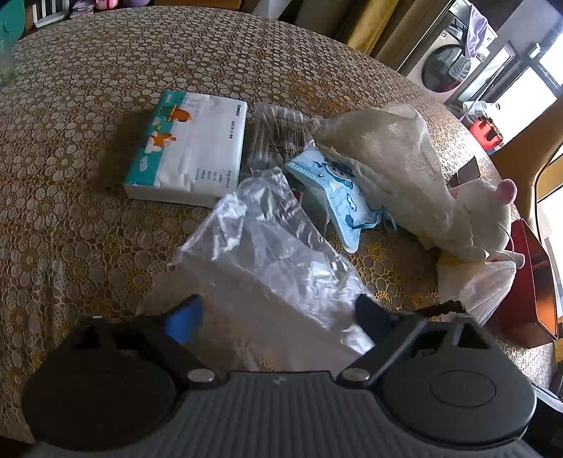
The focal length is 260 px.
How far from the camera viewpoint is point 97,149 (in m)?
0.179

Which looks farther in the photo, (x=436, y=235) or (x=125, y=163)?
(x=436, y=235)

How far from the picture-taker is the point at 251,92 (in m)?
0.267

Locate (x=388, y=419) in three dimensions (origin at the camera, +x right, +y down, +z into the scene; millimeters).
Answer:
(23, 39, 42)

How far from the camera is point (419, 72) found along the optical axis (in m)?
1.322

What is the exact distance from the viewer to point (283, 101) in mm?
277

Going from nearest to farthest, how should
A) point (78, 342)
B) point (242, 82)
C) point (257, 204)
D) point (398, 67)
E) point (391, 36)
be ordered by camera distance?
point (78, 342) < point (257, 204) < point (242, 82) < point (391, 36) < point (398, 67)

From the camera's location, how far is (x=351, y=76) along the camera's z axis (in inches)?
14.62

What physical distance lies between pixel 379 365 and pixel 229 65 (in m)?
0.343

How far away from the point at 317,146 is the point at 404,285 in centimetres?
15.0

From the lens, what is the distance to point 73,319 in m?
0.125

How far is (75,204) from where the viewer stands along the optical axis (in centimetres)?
15.4

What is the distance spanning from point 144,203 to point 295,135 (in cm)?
13.9

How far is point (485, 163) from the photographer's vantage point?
1.502 feet

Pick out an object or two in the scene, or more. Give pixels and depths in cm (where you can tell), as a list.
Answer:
- blue printed mask pack (338, 197): 19.6 cm
- tissue pack (190, 148): 18.1 cm
- cotton swab pack (278, 134): 22.0 cm
- crinkled clear plastic bag (267, 254)
- glass (6, 60)

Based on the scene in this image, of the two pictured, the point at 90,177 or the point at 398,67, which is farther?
the point at 398,67

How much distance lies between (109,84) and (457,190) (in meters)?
0.426

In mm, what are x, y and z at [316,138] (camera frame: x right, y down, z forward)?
(35, -88, 232)
